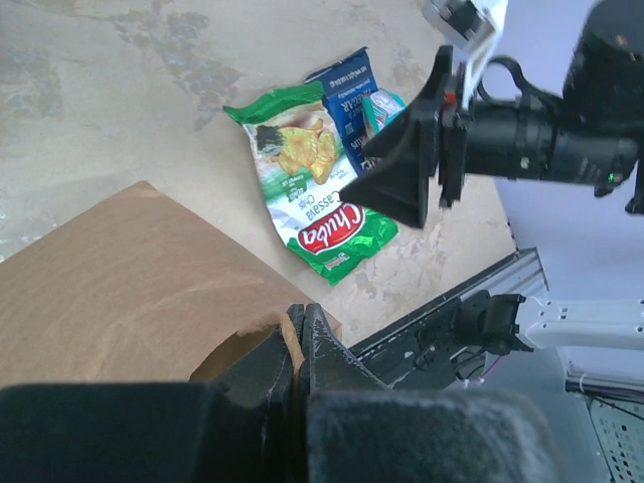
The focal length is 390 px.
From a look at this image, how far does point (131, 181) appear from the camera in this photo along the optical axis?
46.9cm

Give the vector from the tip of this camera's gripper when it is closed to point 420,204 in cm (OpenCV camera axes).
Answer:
(8.0, -5.6, 15.4)

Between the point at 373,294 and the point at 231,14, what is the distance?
47.3cm

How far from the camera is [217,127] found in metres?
0.534

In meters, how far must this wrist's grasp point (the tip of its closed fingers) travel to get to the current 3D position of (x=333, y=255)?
0.425

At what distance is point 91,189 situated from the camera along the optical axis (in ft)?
1.463

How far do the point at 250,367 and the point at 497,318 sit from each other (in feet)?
1.922

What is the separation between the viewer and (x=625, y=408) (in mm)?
774

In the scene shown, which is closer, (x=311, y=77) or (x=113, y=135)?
(x=113, y=135)

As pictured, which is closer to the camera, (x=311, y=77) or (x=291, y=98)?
(x=291, y=98)

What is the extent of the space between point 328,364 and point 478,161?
9.52 inches

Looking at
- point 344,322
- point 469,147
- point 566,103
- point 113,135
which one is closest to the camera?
point 566,103

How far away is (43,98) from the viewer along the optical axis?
1.426ft

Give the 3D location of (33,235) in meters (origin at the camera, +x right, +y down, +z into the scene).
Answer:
(-0.313, -0.010, 0.412)

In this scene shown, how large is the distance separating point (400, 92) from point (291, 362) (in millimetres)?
721

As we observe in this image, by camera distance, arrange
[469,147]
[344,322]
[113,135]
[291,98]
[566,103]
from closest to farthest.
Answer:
[566,103] → [469,147] → [113,135] → [291,98] → [344,322]

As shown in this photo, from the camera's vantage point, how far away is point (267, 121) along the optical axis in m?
0.522

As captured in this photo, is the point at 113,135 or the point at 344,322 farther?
the point at 344,322

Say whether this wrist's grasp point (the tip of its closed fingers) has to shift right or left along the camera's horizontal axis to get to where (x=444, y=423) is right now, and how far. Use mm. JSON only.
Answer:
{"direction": "right", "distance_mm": 17}

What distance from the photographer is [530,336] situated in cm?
54.6

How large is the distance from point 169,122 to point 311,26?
0.991 ft

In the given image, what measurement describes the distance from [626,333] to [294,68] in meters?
0.573

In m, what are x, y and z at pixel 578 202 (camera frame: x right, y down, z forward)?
(0.486, -0.082, 0.751)

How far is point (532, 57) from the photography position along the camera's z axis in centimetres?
73.3

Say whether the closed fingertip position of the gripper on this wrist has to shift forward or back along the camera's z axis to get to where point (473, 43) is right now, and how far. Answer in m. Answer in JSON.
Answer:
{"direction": "forward", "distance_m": 0.090}

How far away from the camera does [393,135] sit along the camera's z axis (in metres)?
0.356

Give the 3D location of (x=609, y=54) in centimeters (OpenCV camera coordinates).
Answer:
(14.5, -9.8, 19.9)
